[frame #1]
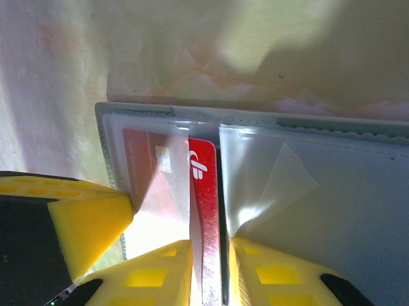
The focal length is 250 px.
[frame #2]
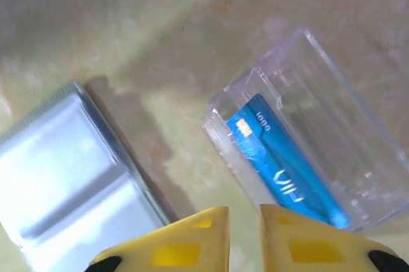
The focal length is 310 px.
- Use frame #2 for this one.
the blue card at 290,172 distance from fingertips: 8.8 cm
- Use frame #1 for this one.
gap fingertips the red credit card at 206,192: 2.2 cm
